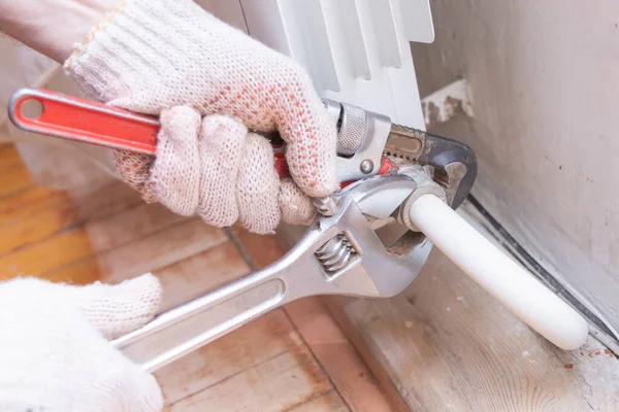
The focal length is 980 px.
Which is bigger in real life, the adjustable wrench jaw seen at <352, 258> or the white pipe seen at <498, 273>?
bigger is the white pipe
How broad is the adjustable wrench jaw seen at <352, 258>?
It's about 7.6cm across.
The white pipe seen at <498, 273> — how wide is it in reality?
I'd say 2.8cm.
